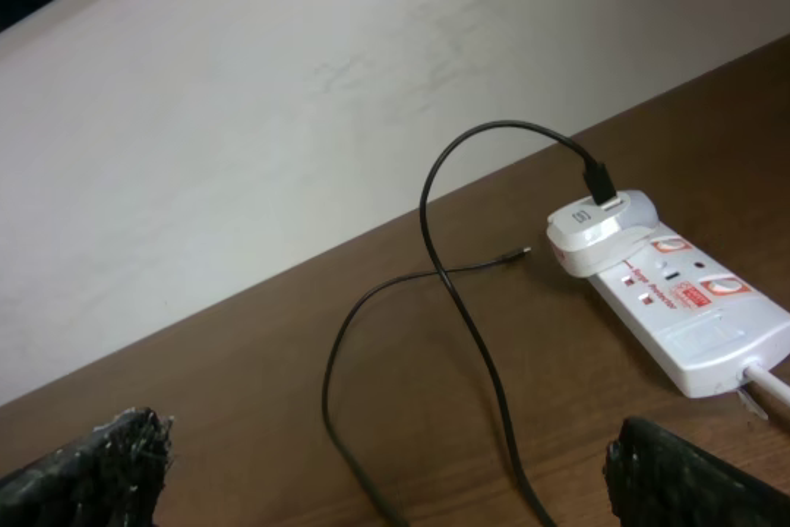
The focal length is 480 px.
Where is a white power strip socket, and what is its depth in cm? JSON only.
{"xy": [700, 316], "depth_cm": 26.3}
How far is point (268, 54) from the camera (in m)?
0.528
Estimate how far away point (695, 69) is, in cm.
57.0
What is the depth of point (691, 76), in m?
0.573
